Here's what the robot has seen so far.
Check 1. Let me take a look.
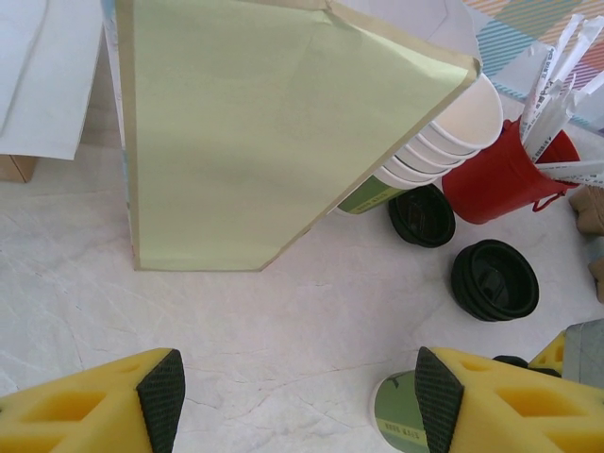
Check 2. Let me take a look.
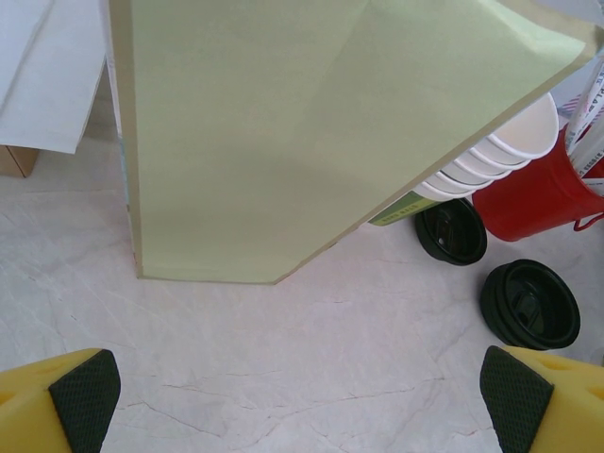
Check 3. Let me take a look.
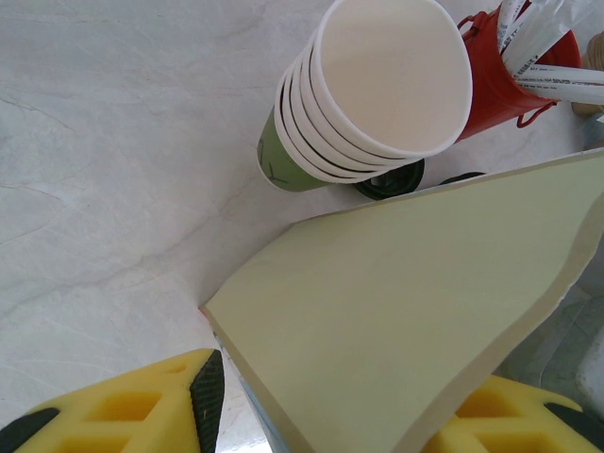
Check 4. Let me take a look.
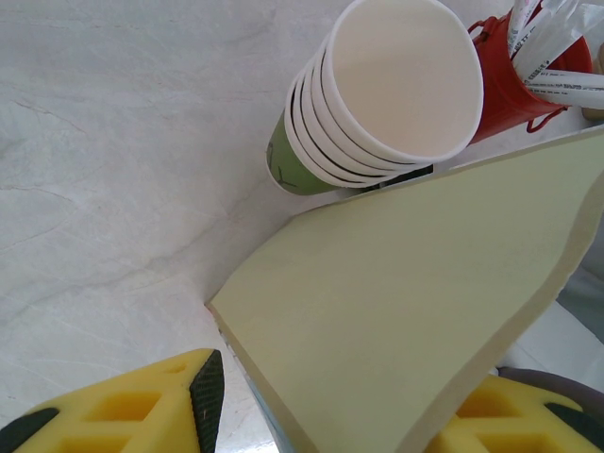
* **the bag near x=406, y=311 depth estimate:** 82 mm.
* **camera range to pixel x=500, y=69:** 289 mm.
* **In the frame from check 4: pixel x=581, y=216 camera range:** 69 mm.
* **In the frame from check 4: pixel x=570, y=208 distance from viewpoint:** 72 mm.
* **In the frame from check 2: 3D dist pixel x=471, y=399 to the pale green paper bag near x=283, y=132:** 350 mm.
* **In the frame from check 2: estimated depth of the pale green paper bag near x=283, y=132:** 115 mm.
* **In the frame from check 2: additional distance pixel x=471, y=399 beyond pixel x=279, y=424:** 70 mm.
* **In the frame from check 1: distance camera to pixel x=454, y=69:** 115 mm.
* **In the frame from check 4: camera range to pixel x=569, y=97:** 272 mm.
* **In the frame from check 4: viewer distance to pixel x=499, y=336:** 61 mm.
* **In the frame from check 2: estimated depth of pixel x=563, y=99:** 603 mm.
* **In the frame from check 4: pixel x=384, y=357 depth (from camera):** 75 mm.
